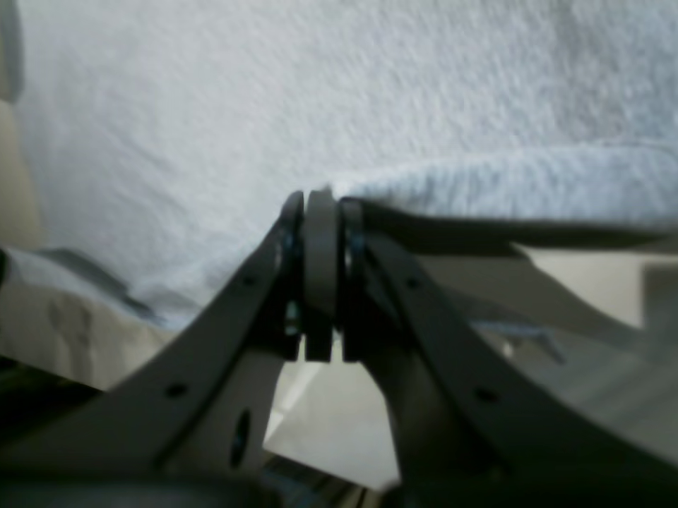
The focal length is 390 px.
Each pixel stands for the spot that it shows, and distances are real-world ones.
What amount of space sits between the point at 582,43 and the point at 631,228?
0.08m

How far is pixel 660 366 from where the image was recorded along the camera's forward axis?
16.0 cm

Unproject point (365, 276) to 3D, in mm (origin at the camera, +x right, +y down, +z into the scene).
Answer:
(6, 5, 88)

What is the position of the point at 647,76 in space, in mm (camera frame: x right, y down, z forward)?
(115, -66, 146)

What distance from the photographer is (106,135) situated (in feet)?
1.24

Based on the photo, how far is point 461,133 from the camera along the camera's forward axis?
0.617 ft

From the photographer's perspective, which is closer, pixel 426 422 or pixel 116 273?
pixel 426 422

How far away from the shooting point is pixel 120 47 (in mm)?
337

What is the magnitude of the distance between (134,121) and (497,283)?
1.095 ft

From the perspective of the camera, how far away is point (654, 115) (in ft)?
0.48

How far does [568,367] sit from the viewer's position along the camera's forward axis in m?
0.17

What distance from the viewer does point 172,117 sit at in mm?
311

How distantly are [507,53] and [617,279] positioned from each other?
0.343 ft

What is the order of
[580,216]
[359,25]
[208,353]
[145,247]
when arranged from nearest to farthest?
[208,353]
[580,216]
[359,25]
[145,247]

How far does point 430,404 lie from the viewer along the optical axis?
63mm

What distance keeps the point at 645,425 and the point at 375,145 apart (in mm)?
179

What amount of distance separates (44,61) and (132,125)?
7.63 inches

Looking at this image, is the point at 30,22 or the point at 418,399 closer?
the point at 418,399

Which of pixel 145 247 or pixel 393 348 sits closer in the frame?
pixel 393 348

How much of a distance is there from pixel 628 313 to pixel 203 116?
0.29 metres

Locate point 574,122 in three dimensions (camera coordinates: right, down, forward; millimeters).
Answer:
(97, -54, 161)

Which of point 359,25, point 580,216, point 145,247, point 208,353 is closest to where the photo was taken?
point 208,353

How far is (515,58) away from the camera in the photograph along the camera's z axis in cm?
16.8
